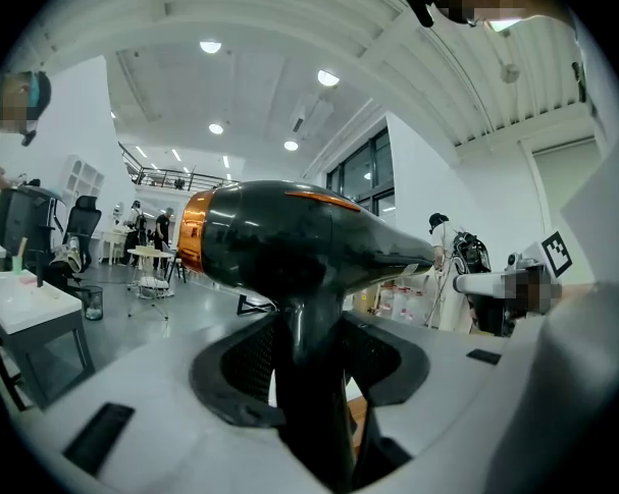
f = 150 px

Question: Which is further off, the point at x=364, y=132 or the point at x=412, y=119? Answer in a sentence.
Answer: Between the point at x=364, y=132 and the point at x=412, y=119, the object deeper in the scene is the point at x=364, y=132.

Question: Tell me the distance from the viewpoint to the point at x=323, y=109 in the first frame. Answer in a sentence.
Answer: The distance between the lens and the point at x=323, y=109 in the first frame is 3.66 m.

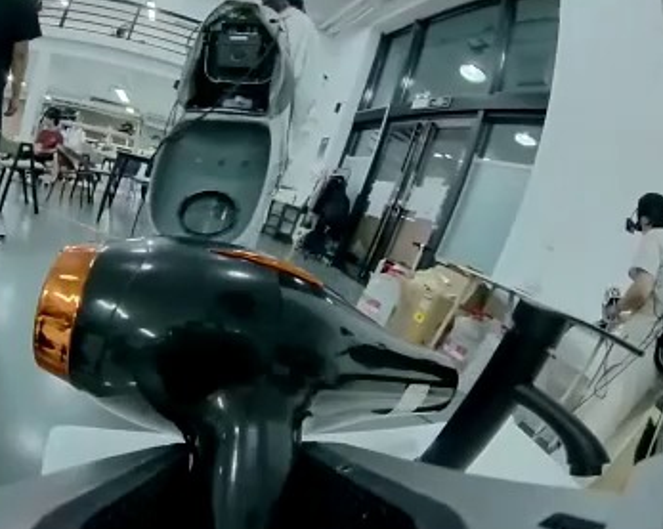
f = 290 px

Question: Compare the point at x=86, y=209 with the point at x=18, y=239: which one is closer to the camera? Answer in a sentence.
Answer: Measured from the camera, the closer of the point at x=86, y=209 and the point at x=18, y=239 is the point at x=18, y=239.

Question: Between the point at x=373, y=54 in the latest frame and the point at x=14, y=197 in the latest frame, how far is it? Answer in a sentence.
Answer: Measured point to point, the point at x=14, y=197 in the latest frame and the point at x=373, y=54 in the latest frame are 6.21 m apart.

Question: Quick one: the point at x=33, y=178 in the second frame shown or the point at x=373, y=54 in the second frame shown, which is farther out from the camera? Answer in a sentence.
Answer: Between the point at x=373, y=54 in the second frame shown and the point at x=33, y=178 in the second frame shown, the greater distance from the camera belongs to the point at x=373, y=54 in the second frame shown.

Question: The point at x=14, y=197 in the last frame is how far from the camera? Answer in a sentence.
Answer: The camera sees the point at x=14, y=197 in the last frame at a depth of 1.77 m.

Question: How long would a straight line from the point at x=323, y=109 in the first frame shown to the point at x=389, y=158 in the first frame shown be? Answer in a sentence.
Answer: The point at x=389, y=158 in the first frame shown lies at a distance from the point at x=323, y=109 in the first frame shown of about 2.54 m.

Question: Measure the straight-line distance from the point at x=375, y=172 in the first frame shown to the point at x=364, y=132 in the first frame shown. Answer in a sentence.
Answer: The direct distance between the point at x=375, y=172 in the first frame shown and the point at x=364, y=132 in the first frame shown works out to 1.31 m.

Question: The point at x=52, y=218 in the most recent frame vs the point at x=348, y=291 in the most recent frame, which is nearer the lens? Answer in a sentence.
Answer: Of the point at x=348, y=291 in the most recent frame and the point at x=52, y=218 in the most recent frame, the one nearer the lens is the point at x=52, y=218 in the most recent frame.

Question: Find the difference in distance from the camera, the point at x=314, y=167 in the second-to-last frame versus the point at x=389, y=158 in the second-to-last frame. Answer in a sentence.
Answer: The distance from the camera to the point at x=314, y=167 in the second-to-last frame exceeds that to the point at x=389, y=158 in the second-to-last frame by 2.64 m.

